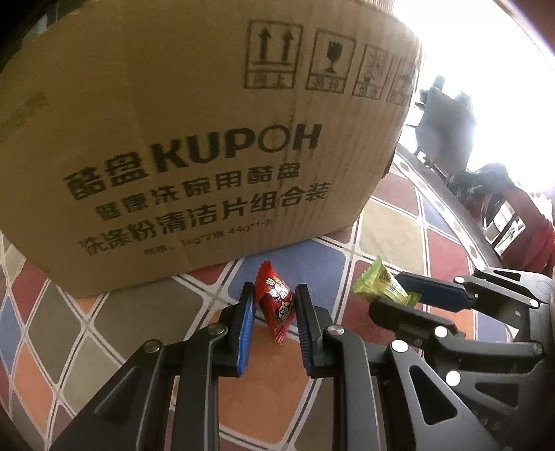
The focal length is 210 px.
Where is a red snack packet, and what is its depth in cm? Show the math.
Position in the image: (274, 296)
Edge pixels: (261, 308), (292, 292)
Size in pixels = sqrt((292 - 261)^2 + (308 - 292)^2) = 35 px
True size ≈ 1.9 cm
Depth = focal length * true size / size in pixels = 210 * 1.9 / 35 = 11.4 cm
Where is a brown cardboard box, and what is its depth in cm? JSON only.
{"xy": [170, 136], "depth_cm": 5.8}
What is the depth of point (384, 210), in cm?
19.1
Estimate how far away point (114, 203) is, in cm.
6.6
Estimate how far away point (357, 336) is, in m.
0.072
